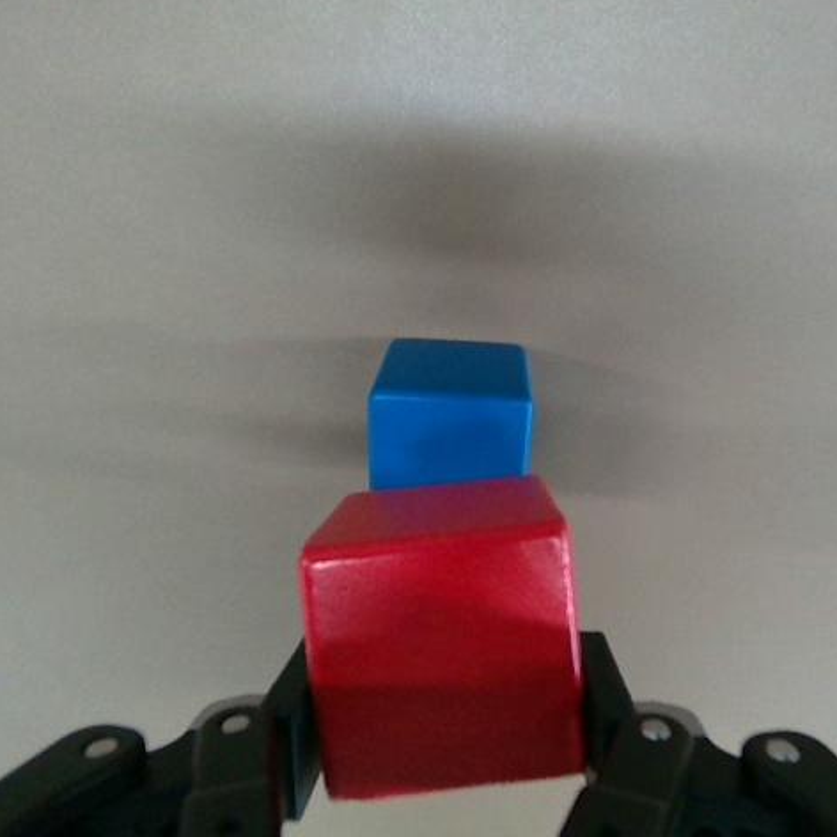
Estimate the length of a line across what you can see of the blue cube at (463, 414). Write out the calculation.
Actual size: about 5.0 cm
Endpoints: (367, 414), (532, 414)
Apparent size = 532 - 367 = 165 px
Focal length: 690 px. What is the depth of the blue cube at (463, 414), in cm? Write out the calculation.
Distance from the camera = focal length * actual size / apparent size = 690 * 5.0 / 165 = 20.9 cm
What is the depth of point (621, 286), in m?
0.24
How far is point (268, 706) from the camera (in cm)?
12.3
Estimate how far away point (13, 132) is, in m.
0.21
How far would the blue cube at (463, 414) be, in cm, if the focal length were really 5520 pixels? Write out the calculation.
Distance from the camera = focal length * actual size / apparent size = 5520 * 5.0 / 165 = 167.3 cm
